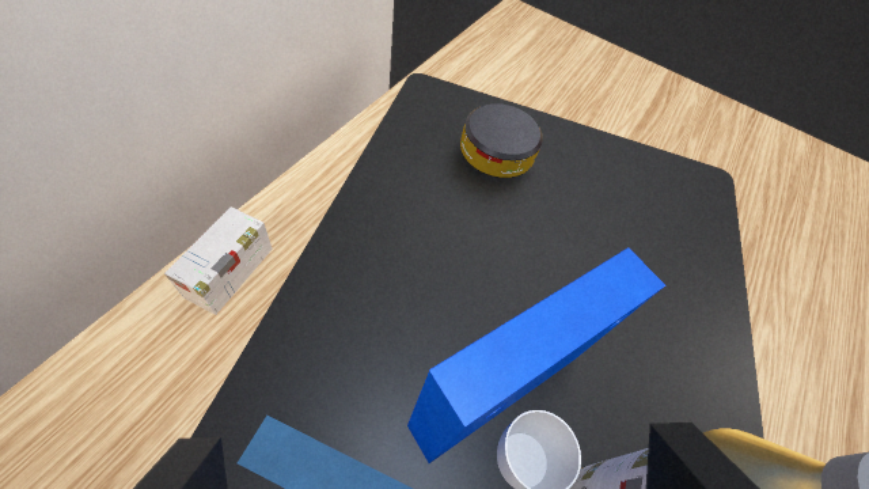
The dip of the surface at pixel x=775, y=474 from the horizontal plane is 64°.
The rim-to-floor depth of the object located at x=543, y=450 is 43 millimeters.
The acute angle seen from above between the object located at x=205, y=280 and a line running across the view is 65°.
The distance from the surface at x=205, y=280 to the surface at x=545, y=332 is 243 millimeters.
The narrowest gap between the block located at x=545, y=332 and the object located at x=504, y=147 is 171 millimeters.
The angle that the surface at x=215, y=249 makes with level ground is 0°.
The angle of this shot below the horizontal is 56°.
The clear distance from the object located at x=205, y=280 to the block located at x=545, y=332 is 174 millimeters.
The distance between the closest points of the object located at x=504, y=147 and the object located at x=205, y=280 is 219 millimeters.
